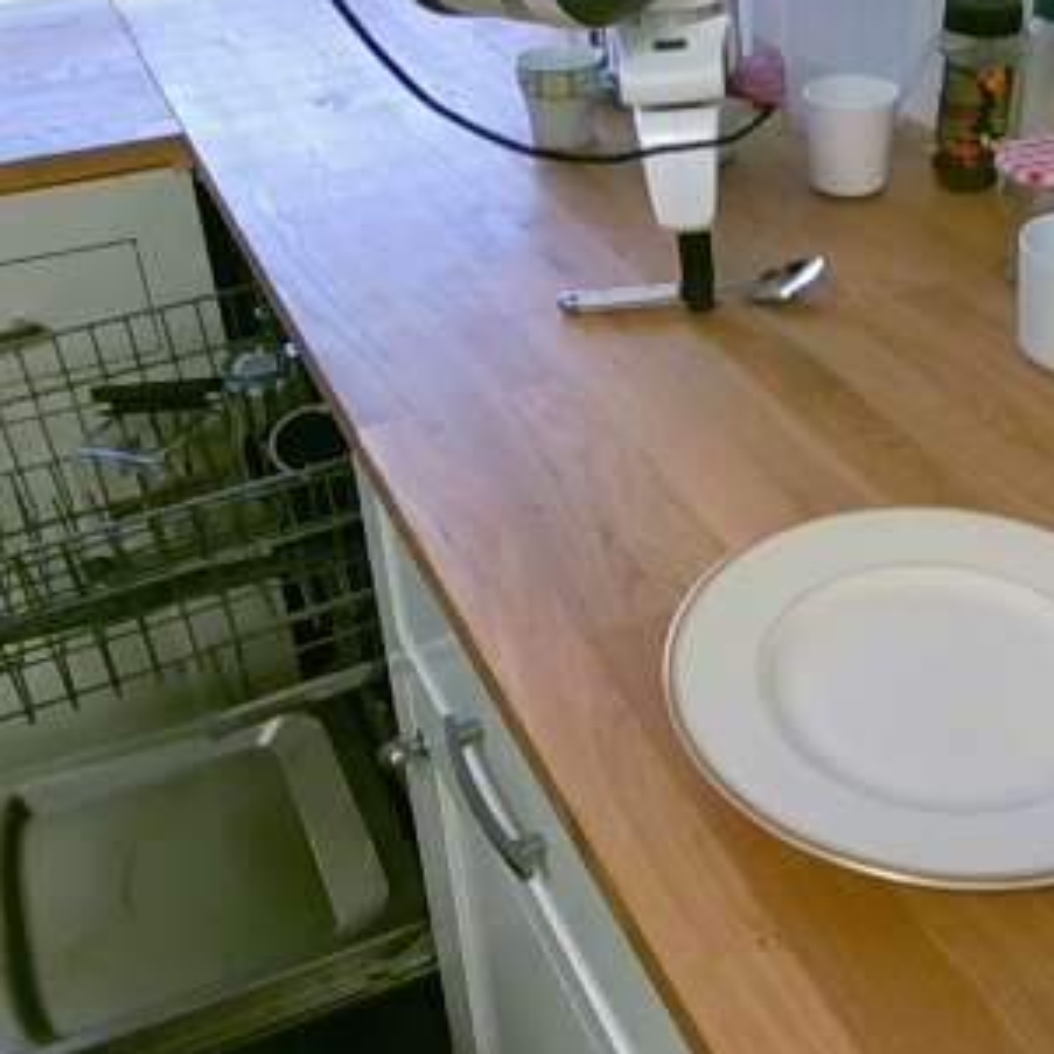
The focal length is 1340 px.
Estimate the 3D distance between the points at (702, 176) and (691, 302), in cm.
14.4
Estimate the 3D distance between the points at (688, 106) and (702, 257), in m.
0.132
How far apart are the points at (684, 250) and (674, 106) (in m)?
0.125
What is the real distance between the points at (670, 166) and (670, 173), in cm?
0.4
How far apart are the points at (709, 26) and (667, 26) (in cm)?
2.7
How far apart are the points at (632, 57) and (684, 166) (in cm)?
7.4
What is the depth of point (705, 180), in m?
0.825
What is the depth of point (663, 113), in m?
0.817
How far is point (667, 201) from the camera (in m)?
0.831
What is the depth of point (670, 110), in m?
0.818
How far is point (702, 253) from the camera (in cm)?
92.3
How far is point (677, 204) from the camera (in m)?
0.832
